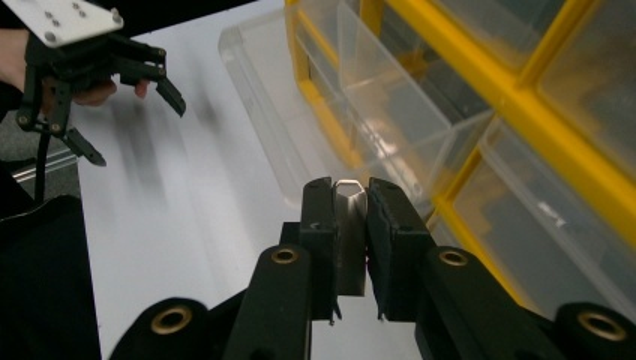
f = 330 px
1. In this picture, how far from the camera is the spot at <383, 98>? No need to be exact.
around 8 in
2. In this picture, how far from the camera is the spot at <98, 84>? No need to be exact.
around 14 in
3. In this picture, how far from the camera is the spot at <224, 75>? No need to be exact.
around 18 in
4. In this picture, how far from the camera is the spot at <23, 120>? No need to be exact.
around 11 in
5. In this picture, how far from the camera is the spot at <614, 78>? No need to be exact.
around 4 in
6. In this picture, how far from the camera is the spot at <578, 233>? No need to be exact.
around 5 in
